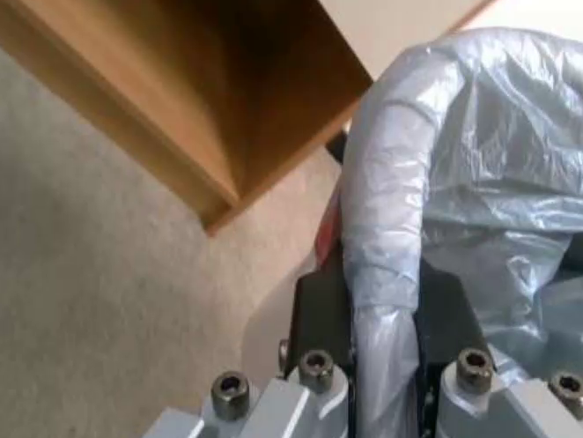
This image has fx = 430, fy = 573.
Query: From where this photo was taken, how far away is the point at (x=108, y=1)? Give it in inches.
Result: Maybe 19.3 in.
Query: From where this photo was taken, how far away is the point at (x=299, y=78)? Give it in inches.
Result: Maybe 21.8 in.
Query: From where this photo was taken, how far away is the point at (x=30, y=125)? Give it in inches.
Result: Maybe 17.8 in.
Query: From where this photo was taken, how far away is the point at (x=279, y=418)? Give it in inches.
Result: Maybe 3.1 in.
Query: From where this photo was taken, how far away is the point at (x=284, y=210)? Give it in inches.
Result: Maybe 29.0 in.
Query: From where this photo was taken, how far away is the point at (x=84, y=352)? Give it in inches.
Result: Maybe 16.4 in.
